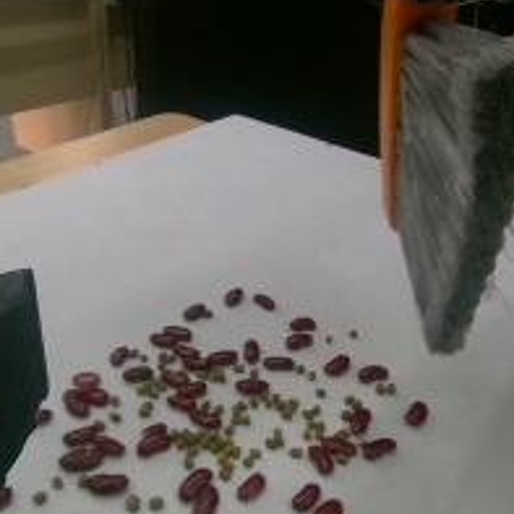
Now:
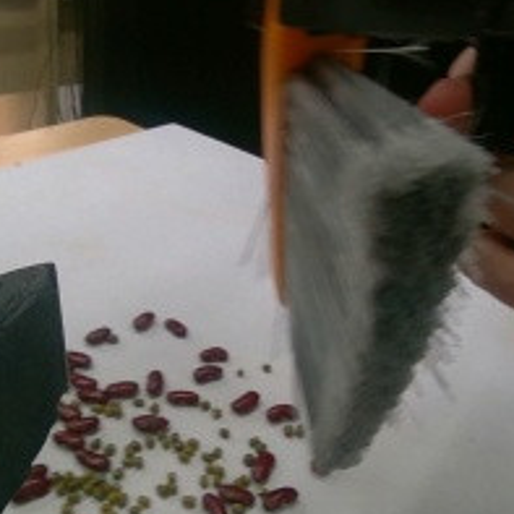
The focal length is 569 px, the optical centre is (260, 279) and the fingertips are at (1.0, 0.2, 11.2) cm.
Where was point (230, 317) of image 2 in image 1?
[313, 289]
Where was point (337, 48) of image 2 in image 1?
[439, 8]
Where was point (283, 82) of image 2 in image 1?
[399, 38]
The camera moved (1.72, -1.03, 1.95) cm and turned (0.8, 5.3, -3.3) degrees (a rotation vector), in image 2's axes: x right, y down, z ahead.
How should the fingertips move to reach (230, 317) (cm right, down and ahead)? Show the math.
In image 1: (313, 289)
Lens distortion: small
Without the rotation = (313, 289) rotated by (-0.8, -5.3, 3.3) degrees = (259, 298)
Shift in x = 259 - 230 = 29 px
Pixels from centre = 259 - 260 = -1 px
Depth = (focal length * move right - pixels from centre * move ahead) / shift = (569 * 1.72 - (-1) * 1.95) / 29 = (978.68 - (-1.95)) / 29 = 980.63 / 29 = 33.8 cm
Right of the camera = (x - centre x) * depth / focal length = (230 - 260) * 33.8 / 569 = -1.8 cm
Down from the camera = (y - centre y) * depth / focal length = (317 - 279) * 33.8 / 569 = 2.3 cm
Offset = (right, down, depth) - fingertips = (-1.8, 2.3, 33.8) - (1.0, 0.2, 11.2) = (-2.8, 2.1, 22.6) cm
Between the fingers? no
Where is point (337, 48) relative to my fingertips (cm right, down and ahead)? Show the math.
In image 1: (439, 8)
Lens distortion: small
Without the rotation = (439, 8) rotated by (-0.8, -5.3, 3.3) degrees = (396, 33)
Shift in x = 396 - 337 = 59 px
Pixels from centre = 396 - 260 = 136 px
Depth = (focal length * move right - pixels from centre * move ahead) / shift = (569 * 1.72 - 136 * 1.95) / 59 = (978.68 - 265.2) / 59 = 713.48 / 59 = 12.1 cm
Right of the camera = (x - centre x) * depth / focal length = (337 - 260) * 12.1 / 569 = 1.6 cm
Down from the camera = (y - centre y) * depth / focal length = (48 - 279) * 12.1 / 569 = -4.9 cm
Offset = (right, down, depth) - fingertips = (1.6, -4.9, 12.1) - (1.0, 0.2, 11.2) = (0.6, -5.1, 0.9) cm
Between the fingers? no
